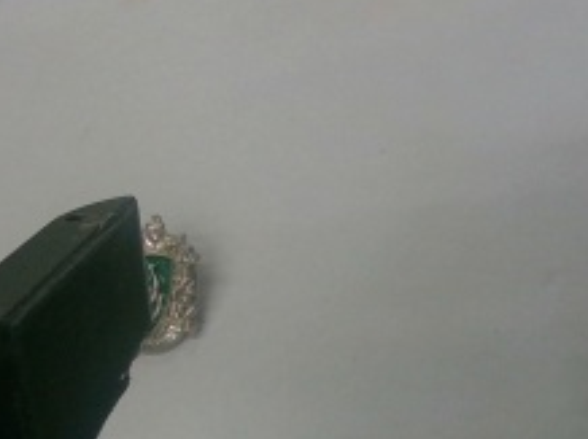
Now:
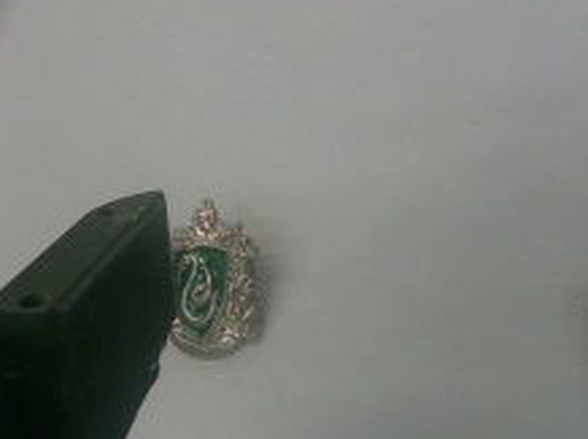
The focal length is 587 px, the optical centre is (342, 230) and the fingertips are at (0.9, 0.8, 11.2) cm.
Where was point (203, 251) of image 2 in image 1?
[152, 259]
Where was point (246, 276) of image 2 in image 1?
[189, 279]
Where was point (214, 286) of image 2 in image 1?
[160, 289]
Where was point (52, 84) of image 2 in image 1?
[12, 120]
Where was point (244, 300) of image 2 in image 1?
[186, 300]
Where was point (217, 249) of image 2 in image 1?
[164, 257]
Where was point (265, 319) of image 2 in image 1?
[206, 316]
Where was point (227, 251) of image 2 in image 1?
[173, 259]
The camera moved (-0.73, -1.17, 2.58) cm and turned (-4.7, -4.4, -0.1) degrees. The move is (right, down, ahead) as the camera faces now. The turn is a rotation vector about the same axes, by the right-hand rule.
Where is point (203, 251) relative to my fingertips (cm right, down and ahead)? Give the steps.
Match in image 1: (152, 259)
Lens distortion: small
Corrected for the turn = (152, 259) rotated by (4.7, 4.4, 0.1) degrees = (201, 210)
Disparity in y = 210 - 251 = -41 px
Pixels from centre = 210 - 230 = -20 px
Depth = (focal length * move down - pixels from centre * move ahead) / disparity = (587 * (-1.17) - (-20) * 2.58) / (-41) = (-686.79 - (-51.6)) / (-41) = -635.19 / (-41) = 15.5 cm
Right of the camera = (x - centre x) * depth / focal length = (203 - 342) * 15.5 / 587 = -3.7 cm
Down from the camera = (y - centre y) * depth / focal length = (251 - 230) * 15.5 / 587 = 0.6 cm
Offset = (right, down, depth) - fingertips = (-3.7, 0.6, 15.5) - (0.9, 0.8, 11.2) = (-4.6, -0.2, 4.3) cm
Between the fingers? no
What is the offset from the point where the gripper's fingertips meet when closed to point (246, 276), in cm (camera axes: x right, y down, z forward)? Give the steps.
Match in image 1: (189, 279)
Lens distortion: small
Corrected for the turn = (189, 279) rotated by (4.7, 4.4, 0.1) degrees = (237, 230)
Disparity in y = 230 - 276 = -46 px
Pixels from centre = 230 - 230 = 0 px
Depth = (focal length * move down - pixels from centre * move ahead) / disparity = (587 * (-1.17) - 0 * 2.58) / (-46) = (-686.79 - 0) / (-46) = -686.79 / (-46) = 14.9 cm
Right of the camera = (x - centre x) * depth / focal length = (246 - 342) * 14.9 / 587 = -2.4 cm
Down from the camera = (y - centre y) * depth / focal length = (276 - 230) * 14.9 / 587 = 1.2 cm
Offset = (right, down, depth) - fingertips = (-2.4, 1.2, 14.9) - (0.9, 0.8, 11.2) = (-3.3, 0.4, 3.7) cm
Between the fingers? no
